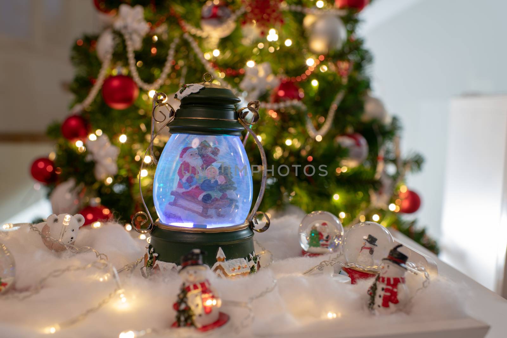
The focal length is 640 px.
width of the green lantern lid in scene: 7.7 cm.
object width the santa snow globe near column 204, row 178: 15.7 cm.
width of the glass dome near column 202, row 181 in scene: 11.9 cm.
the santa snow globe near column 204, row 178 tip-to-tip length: 23.5 cm.
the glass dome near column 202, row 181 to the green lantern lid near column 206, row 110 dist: 9.0 cm.
